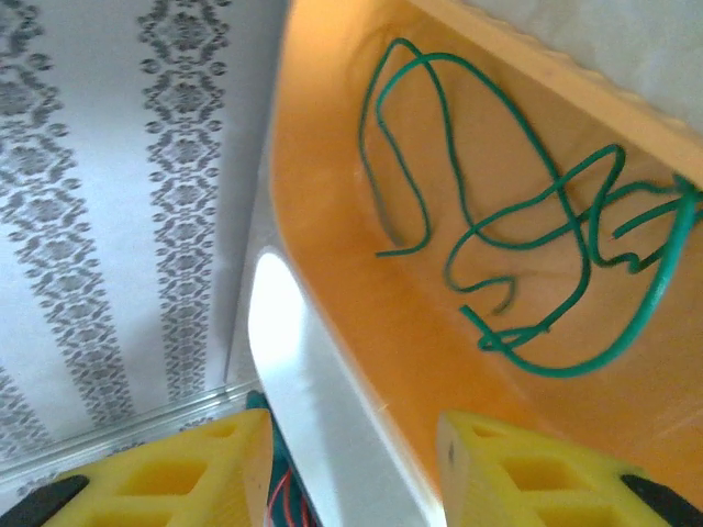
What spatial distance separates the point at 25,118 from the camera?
344mm

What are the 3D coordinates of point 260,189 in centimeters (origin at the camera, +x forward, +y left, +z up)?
(47.0, 9.9, 8.6)

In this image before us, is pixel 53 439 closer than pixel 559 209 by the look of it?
No

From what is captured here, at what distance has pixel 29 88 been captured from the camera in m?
0.33

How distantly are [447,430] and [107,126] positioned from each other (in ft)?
1.34

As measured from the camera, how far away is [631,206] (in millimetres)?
153

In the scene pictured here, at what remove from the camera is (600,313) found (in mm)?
172

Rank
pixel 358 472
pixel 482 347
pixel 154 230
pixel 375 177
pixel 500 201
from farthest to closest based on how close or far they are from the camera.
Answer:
pixel 154 230 → pixel 358 472 → pixel 375 177 → pixel 482 347 → pixel 500 201

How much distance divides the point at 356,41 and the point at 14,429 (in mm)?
799

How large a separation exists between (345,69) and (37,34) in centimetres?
23.8

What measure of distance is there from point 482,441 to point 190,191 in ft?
1.53

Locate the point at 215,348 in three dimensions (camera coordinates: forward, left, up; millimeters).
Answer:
(779, 245, -145)

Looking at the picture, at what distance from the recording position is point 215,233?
21.60 inches

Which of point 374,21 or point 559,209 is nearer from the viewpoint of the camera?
point 559,209

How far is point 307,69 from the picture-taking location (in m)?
0.23

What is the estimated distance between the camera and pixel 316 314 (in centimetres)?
25.2

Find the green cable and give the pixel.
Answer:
(517, 246)

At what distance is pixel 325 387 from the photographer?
1.281 feet
